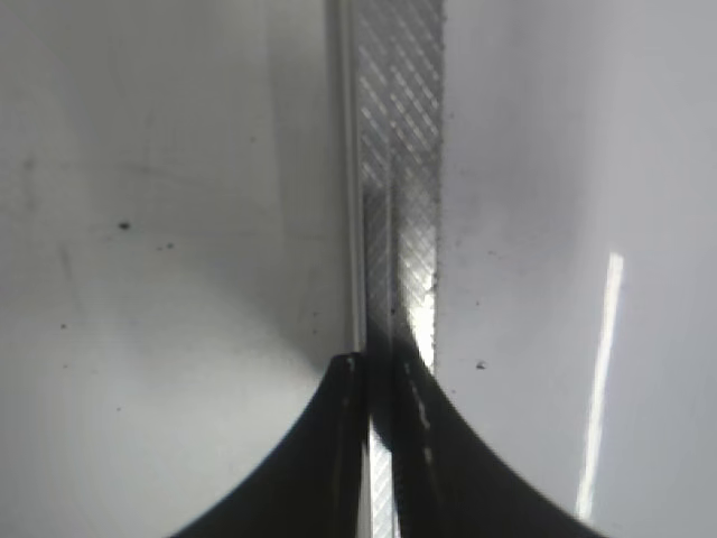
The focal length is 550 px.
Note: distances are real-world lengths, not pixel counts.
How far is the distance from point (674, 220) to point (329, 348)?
3.01 inches

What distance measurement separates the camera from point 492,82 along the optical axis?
0.098m

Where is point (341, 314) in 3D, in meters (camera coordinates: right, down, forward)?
(-0.004, 0.013, 0.114)

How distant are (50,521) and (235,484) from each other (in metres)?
0.042

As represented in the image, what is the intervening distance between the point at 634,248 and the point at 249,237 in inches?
3.11

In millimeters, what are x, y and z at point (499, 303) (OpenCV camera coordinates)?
(29, 11, 115)

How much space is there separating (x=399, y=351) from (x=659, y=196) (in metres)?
0.061

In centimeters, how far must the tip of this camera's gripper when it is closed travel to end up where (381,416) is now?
0.3

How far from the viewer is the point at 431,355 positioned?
0.115m

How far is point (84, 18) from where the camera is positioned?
0.089m

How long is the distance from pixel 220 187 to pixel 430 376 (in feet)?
0.174

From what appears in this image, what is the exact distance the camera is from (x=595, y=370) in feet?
0.414

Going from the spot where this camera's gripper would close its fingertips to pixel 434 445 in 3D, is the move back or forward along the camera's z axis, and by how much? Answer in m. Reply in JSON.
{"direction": "back", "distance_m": 0.038}

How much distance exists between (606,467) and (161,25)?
0.457ft

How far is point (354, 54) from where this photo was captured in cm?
9.2

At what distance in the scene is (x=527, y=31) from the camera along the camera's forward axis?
96 mm

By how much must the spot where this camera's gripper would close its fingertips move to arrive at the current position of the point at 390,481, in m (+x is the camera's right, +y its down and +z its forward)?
(0.004, 0.017, 0.005)

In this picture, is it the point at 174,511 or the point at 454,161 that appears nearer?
the point at 454,161

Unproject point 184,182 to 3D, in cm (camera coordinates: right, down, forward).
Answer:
(-3.1, -1.2, 9.9)

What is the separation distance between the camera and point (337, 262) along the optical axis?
0.109 meters

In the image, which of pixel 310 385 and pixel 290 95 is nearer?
pixel 290 95

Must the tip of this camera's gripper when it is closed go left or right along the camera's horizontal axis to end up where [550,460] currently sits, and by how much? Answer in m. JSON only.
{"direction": "right", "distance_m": 0.045}

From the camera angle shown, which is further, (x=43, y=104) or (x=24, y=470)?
(x=24, y=470)

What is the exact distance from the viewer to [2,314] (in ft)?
0.352

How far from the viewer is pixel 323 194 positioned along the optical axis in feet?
0.340
